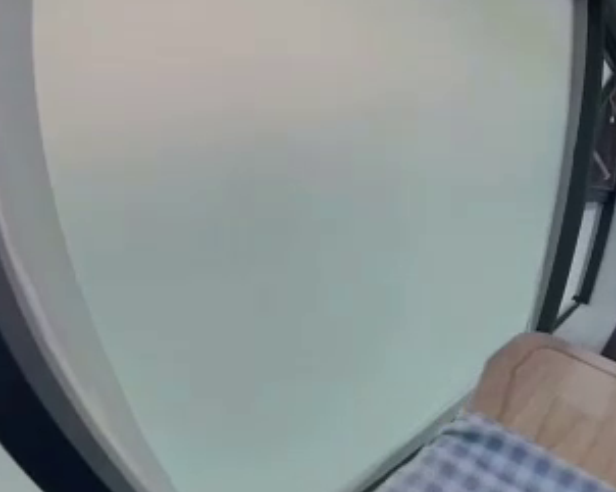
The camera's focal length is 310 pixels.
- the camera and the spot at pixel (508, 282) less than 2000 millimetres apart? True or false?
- True.
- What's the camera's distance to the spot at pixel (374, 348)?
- 67.4 centimetres.
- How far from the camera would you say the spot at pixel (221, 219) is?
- 46.5 centimetres.
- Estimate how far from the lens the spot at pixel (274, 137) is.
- 48.3 centimetres.
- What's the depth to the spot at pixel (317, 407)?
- 61.1 centimetres.
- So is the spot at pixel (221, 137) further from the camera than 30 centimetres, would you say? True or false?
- True.
